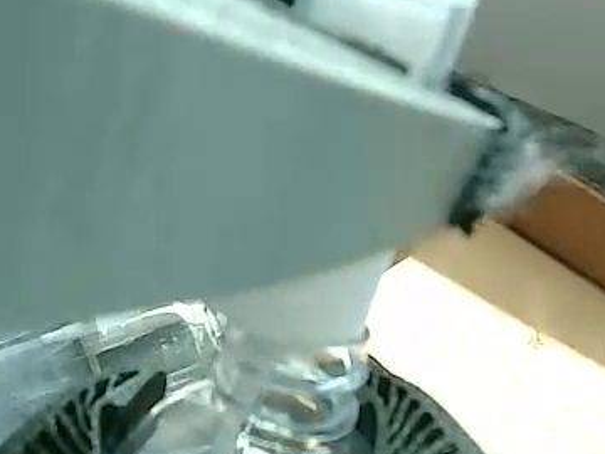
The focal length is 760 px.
Prompt: What depth does the camera see the spot at pixel x=389, y=451 at?
(A) 10cm (B) 3cm (C) 4cm (D) 6cm
Response: A

Prompt: What depth does the camera see the spot at pixel x=555, y=407 at?
(A) 53cm (B) 16cm (C) 30cm
Response: C

Prompt: What depth does the camera see the spot at pixel x=580, y=291 at?
(A) 35cm (B) 23cm
Response: A

Prompt: What depth does the camera see the spot at pixel x=111, y=384 at?
(A) 24cm (B) 11cm
Response: B

Prompt: What depth does the camera see the spot at pixel x=594, y=350 at?
(A) 52cm (B) 32cm
Response: B

Prompt: What depth does the camera see the spot at pixel x=508, y=266 at?
(A) 19cm (B) 36cm
Response: B

Prompt: What's the camera depth reading for the spot at pixel x=474, y=58?
(A) 49cm (B) 73cm
Response: A

